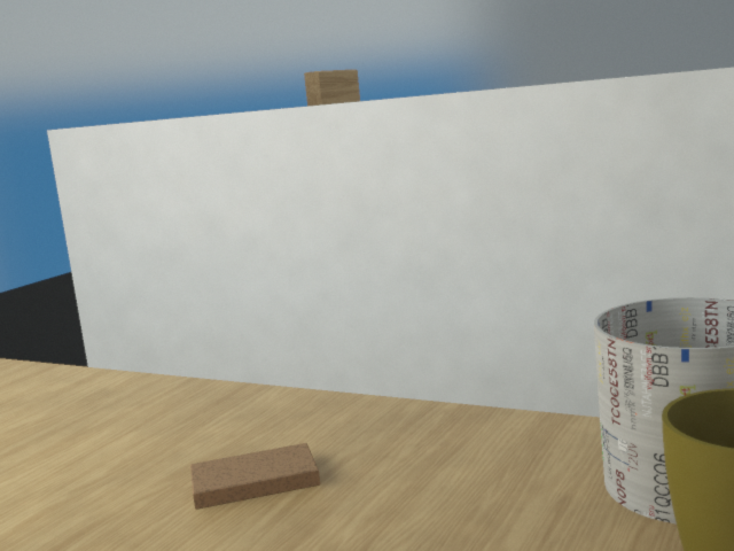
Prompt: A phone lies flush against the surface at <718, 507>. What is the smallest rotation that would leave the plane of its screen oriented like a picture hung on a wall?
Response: Approx. 6 deg.

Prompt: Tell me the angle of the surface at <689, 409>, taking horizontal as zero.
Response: Approx. 89 deg.

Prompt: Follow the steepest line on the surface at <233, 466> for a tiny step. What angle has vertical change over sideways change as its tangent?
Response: Approx. 0 deg.

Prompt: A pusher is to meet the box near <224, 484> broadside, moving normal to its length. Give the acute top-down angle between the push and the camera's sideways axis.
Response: Approx. 78 deg.

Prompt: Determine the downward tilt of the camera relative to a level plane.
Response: Approx. 12 deg.

